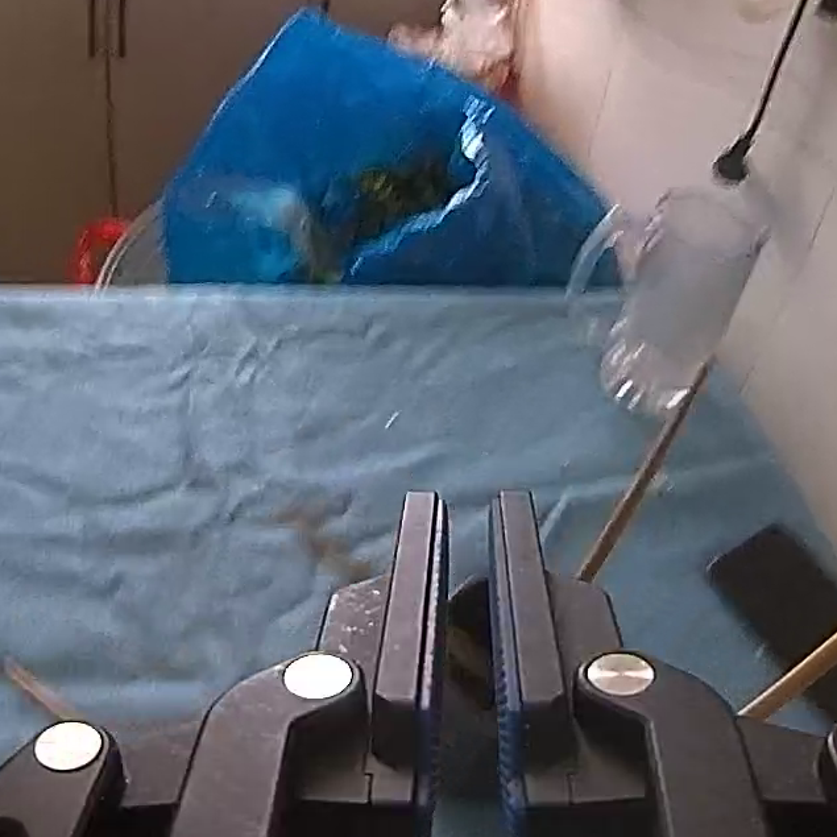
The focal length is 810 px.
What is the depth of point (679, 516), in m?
0.519
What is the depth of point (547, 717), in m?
0.074
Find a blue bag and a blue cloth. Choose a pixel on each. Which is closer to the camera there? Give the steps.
Blue bag: pixel (332, 104), depth ≈ 81.9 cm
Blue cloth: pixel (69, 485), depth ≈ 43.9 cm
Comparison: 43.9 < 81.9
Answer: blue cloth
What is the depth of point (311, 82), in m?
0.792
